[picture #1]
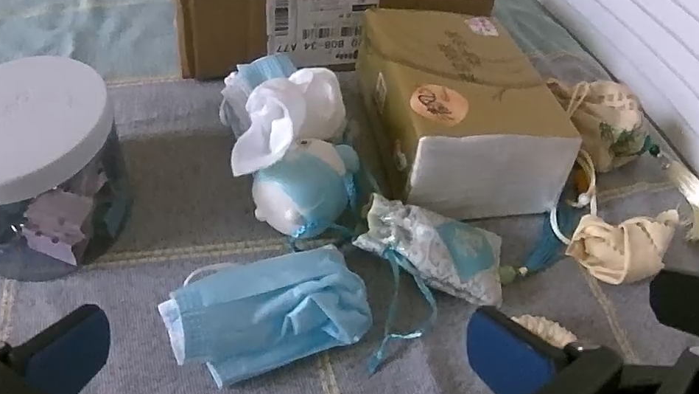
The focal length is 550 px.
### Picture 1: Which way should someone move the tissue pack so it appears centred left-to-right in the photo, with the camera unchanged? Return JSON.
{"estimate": "left"}

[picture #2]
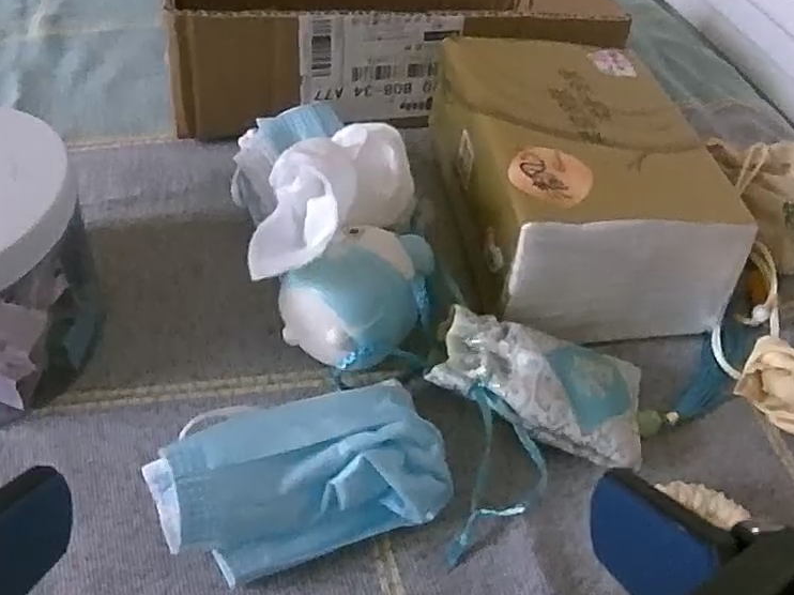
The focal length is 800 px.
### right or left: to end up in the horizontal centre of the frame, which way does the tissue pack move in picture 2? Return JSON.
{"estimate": "left"}

